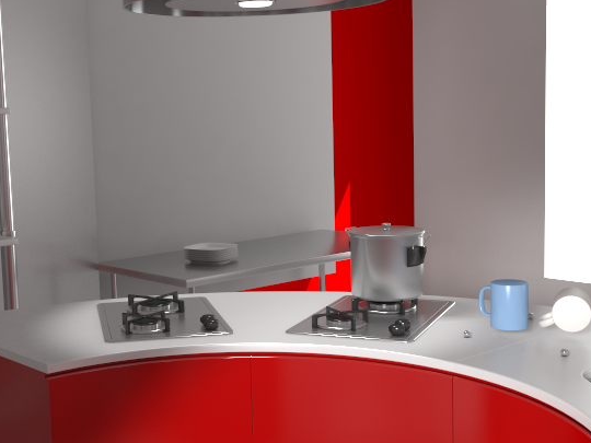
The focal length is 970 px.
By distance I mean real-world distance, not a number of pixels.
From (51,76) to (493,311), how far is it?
9.14 ft

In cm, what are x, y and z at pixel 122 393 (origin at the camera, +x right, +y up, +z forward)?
(-38, -38, 211)

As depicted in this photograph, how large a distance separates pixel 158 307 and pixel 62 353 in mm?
428

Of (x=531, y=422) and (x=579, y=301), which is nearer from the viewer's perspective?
(x=531, y=422)

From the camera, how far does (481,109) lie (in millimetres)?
6318

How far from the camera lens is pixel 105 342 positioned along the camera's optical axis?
218cm

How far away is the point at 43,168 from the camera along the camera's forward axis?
434 centimetres

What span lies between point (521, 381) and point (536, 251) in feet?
14.5

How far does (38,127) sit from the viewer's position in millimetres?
4314

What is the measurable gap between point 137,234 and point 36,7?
122 centimetres

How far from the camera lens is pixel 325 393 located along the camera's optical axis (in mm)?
2152

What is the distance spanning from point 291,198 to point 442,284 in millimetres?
1616

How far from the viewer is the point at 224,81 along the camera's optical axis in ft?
16.9

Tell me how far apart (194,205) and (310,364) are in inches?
118

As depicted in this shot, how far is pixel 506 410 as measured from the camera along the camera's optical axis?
6.19ft

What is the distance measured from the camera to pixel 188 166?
5016mm

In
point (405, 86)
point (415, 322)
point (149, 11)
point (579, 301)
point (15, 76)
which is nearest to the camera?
point (579, 301)

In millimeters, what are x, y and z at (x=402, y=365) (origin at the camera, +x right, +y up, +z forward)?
(223, -304, 2071)

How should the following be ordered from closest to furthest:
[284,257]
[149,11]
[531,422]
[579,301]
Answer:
[531,422] < [579,301] < [149,11] < [284,257]

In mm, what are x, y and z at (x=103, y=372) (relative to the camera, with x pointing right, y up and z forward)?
(-417, -329, 2083)

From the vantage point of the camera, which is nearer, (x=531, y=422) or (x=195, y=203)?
(x=531, y=422)

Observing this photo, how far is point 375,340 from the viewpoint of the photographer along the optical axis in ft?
7.12

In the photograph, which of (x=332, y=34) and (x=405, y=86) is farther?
(x=405, y=86)
